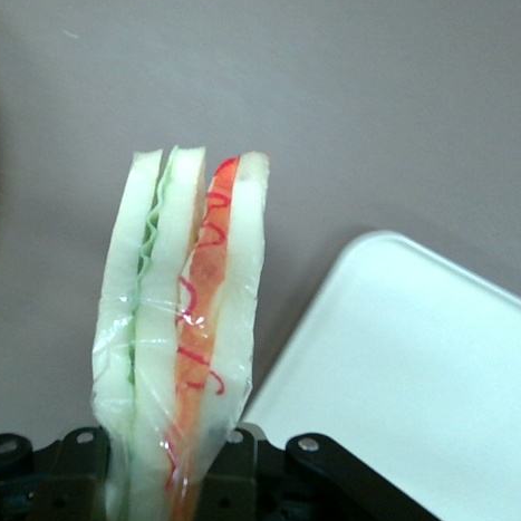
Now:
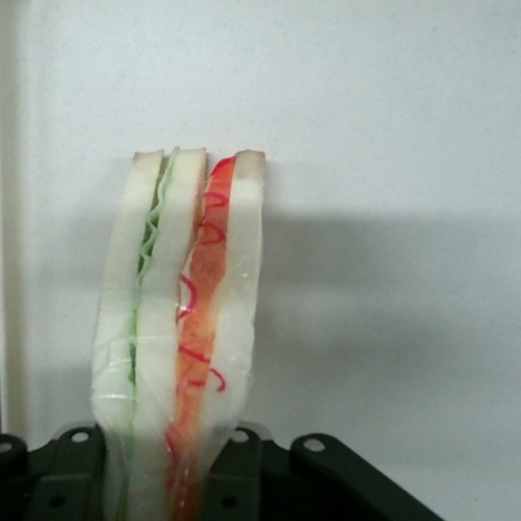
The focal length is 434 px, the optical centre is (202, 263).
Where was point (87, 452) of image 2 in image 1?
on the gripper
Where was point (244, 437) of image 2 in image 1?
on the gripper
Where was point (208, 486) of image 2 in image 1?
on the gripper
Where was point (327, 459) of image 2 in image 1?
on the gripper
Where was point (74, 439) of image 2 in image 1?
on the gripper
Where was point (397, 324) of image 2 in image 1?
[453, 459]
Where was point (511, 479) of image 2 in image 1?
out of view
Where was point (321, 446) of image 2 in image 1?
on the gripper
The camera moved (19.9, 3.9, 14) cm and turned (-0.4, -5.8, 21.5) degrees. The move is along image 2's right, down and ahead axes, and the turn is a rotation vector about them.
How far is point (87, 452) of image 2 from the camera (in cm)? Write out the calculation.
Same point in image 1: it moves with the camera, so can't triangulate
Depth ≈ 11.2 cm
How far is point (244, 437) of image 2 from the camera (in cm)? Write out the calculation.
Same point in image 1: it moves with the camera, so can't triangulate
Depth ≈ 11.6 cm
